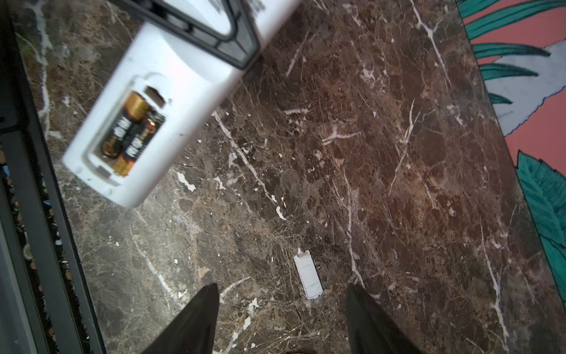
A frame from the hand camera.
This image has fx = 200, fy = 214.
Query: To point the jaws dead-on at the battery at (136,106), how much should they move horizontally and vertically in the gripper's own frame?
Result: Left: 7.8 cm; up: 7.4 cm
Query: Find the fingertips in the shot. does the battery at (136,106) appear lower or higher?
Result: Higher
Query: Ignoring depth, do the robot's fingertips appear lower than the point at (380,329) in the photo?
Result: No
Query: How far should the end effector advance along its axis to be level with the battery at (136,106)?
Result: 5.6 cm
